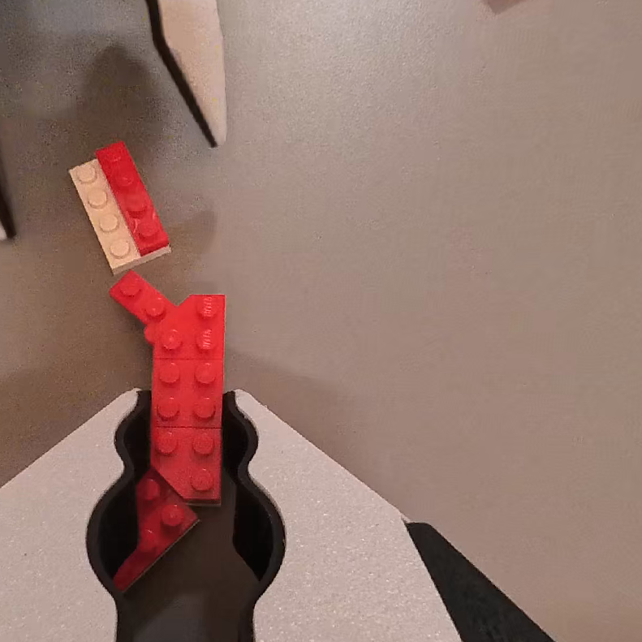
1. Estimate the distance from the camera to the surface at (68, 9). Reply in plain English.
From where the picture was taken, the surface at (68, 9) is about 7.9 inches away.
2. Which has the lower depth value, the red lego assembly @ (190, 385) or the surface at (324, 217)? Reply in plain English.
Of the red lego assembly @ (190, 385) and the surface at (324, 217), the camera is closer to the red lego assembly @ (190, 385).
3. What's the distance to the surface at (506, 469) from the camera position? Reply in plain English.
From where the picture was taken, the surface at (506, 469) is about 6.2 inches away.
4. How far apart are the red lego assembly @ (190, 385) and the surface at (68, 9) in real space, point to point? Reply in plain English.
The distance of the red lego assembly @ (190, 385) from the surface at (68, 9) is about 5.0 inches.
5. What is the distance between the surface at (588, 269) and the surface at (333, 114), measured point to point? Reply in plain English.
A straight line from the surface at (588, 269) to the surface at (333, 114) would be 3.0 inches long.
